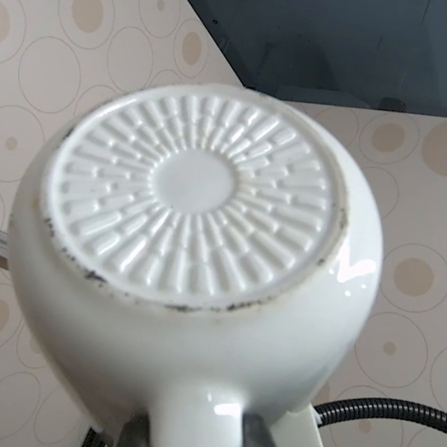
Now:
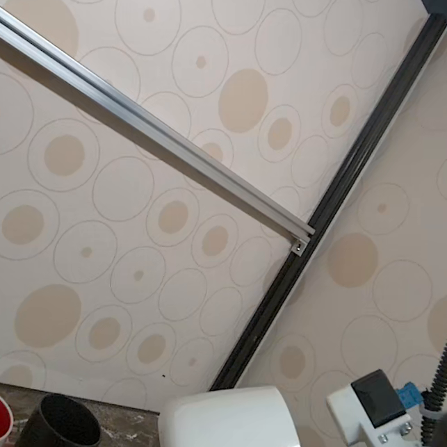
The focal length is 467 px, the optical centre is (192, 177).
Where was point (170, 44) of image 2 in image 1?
out of view
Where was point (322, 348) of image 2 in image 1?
hidden
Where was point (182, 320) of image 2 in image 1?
[11, 435]
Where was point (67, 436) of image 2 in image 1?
out of view
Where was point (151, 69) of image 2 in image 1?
out of view
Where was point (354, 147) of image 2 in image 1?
hidden
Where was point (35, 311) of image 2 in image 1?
out of view
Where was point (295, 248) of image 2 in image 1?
hidden
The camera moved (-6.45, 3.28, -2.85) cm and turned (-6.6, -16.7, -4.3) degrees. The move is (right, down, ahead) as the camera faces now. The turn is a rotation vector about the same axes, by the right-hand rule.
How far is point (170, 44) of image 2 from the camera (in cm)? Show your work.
Same point in image 1: out of view, so can't triangulate
Estimated depth ≈ 69.5 cm
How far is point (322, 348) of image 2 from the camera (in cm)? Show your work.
Same point in image 1: hidden, so can't triangulate
Estimated depth ≈ 88.8 cm
